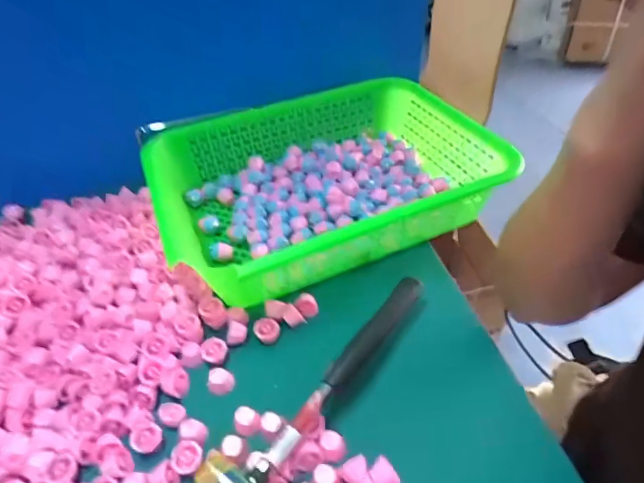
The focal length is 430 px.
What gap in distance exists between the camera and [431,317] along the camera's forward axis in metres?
0.39

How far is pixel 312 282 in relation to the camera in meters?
0.42

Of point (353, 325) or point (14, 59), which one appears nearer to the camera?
point (353, 325)

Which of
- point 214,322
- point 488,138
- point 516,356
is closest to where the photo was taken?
point 214,322

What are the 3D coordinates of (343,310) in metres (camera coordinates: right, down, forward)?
(0.021, 0.066, 0.409)

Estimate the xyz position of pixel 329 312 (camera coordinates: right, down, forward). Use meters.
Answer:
(0.007, 0.068, 0.404)

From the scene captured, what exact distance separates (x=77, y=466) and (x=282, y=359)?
0.17 metres

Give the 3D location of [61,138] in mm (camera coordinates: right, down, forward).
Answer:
(-427, -169, 707)

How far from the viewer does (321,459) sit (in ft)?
0.99

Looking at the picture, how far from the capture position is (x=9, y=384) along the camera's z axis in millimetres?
340

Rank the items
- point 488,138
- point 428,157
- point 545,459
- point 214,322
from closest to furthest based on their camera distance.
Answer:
point 545,459 → point 214,322 → point 488,138 → point 428,157

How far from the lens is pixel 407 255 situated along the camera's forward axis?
1.502 feet

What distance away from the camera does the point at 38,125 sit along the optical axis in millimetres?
692

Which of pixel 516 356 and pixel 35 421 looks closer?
pixel 35 421

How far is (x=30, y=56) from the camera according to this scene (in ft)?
1.92

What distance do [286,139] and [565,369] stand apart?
0.42 metres

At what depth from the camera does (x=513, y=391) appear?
0.35 meters

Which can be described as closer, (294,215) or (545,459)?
(545,459)

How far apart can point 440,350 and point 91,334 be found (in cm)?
30.3

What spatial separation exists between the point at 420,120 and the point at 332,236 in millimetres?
286

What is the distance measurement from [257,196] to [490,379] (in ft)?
1.03

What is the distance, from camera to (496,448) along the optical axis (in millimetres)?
337

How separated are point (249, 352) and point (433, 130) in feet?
1.19
